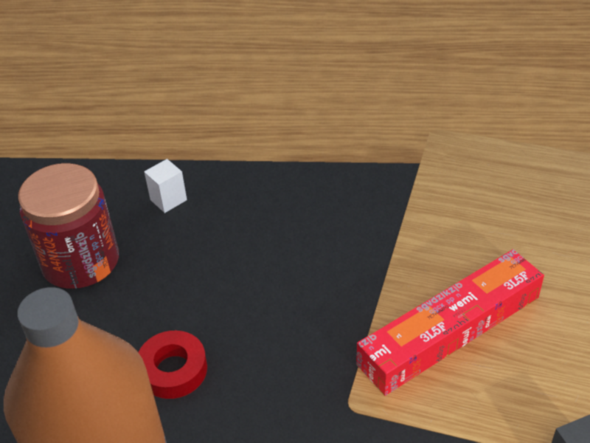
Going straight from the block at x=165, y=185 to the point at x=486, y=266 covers 35 centimeters.
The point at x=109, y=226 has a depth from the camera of 89 centimeters.
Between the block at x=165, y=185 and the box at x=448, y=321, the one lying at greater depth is the block.
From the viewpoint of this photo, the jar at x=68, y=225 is 84 centimeters away.
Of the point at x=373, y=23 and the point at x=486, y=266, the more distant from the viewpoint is the point at x=373, y=23.
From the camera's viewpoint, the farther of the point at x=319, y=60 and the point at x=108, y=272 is the point at x=319, y=60.
